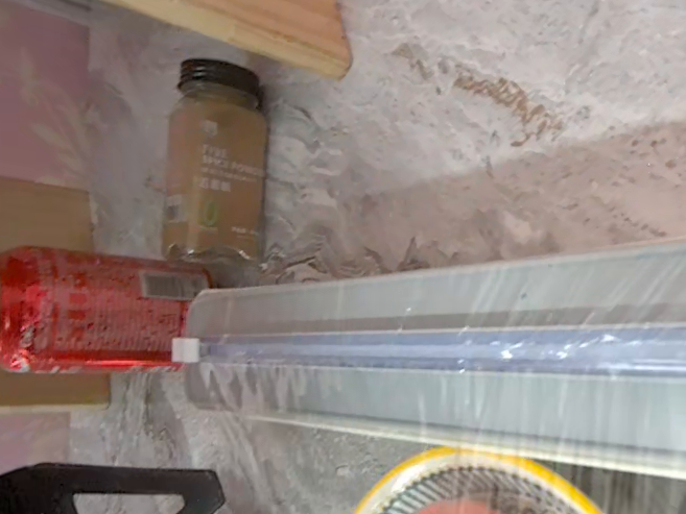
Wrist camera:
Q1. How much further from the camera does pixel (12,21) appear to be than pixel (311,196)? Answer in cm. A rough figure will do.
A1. Roughly 41cm

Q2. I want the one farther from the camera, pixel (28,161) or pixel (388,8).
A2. Pixel (28,161)

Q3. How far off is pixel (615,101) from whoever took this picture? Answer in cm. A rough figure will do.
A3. Roughly 24cm

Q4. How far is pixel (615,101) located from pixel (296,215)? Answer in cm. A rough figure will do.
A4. Roughly 22cm

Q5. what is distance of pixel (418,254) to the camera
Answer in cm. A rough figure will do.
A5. Roughly 33cm

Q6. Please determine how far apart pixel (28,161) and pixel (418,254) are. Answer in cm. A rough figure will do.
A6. Roughly 58cm

